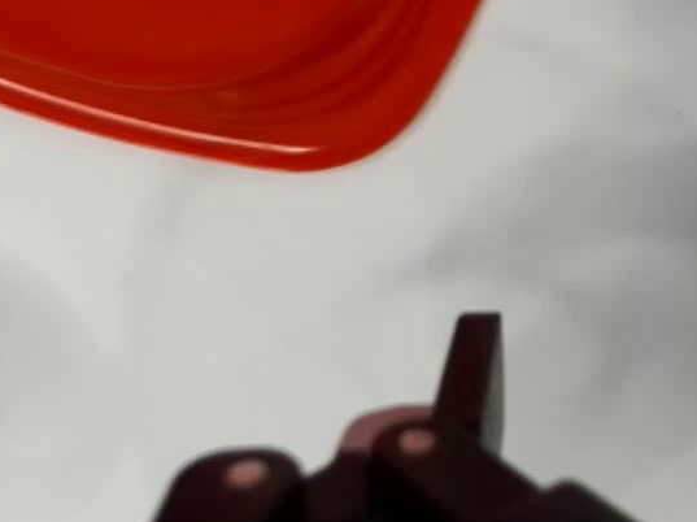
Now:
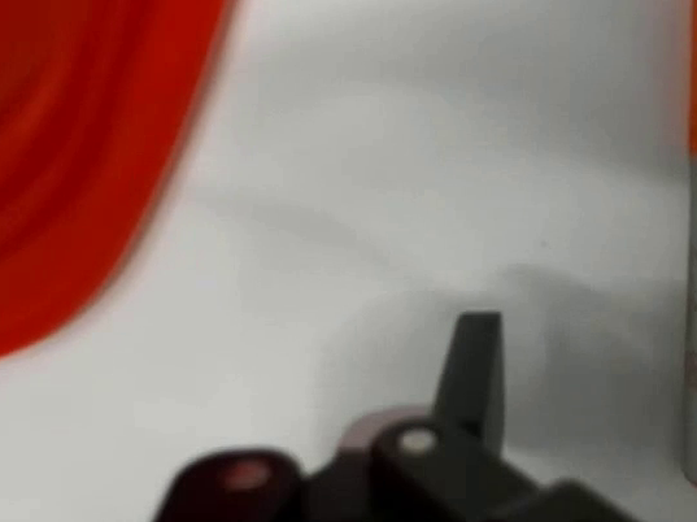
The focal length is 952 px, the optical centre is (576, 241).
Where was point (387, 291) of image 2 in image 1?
[577, 136]
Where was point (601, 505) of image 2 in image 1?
on the gripper
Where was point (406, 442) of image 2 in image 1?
on the gripper
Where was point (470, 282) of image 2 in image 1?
[630, 133]
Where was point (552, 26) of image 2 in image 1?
out of view
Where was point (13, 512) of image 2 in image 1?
[335, 264]
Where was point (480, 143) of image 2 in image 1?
[644, 44]
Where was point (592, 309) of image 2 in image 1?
out of view
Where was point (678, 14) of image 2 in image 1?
out of view
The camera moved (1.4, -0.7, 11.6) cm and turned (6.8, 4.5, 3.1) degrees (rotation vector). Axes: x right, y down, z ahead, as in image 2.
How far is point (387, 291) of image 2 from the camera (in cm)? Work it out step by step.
In image 1: (577, 136)
Lens distortion: small
With the camera's turn undone = (577, 136) rotated by (-6.8, -4.5, -3.1) degrees = (500, 251)
Shift in x = 500 - 387 = 113 px
Pixels from centre = 500 - 576 = -76 px
Depth = (focal length * move right - pixels from centre * move ahead) / shift = (952 * 1.4 - (-76) * 11.6) / 113 = (1332.8 - (-881.6)) / 113 = 2214.4 / 113 = 19.6 cm
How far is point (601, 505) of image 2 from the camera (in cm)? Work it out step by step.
In image 1: it moves with the camera, so can't triangulate
Depth by eye ~ 9.6 cm
